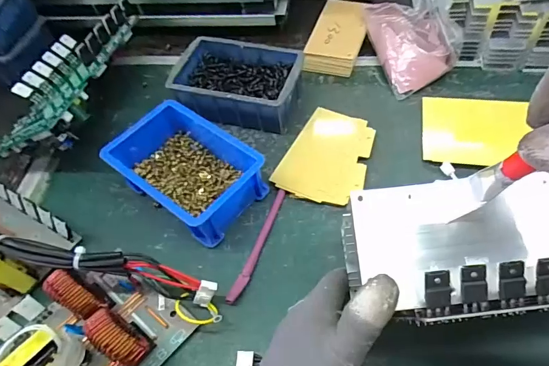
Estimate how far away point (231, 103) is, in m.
0.451
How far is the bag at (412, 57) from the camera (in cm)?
50.1
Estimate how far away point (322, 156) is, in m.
0.428
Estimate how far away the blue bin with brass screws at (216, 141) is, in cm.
40.3
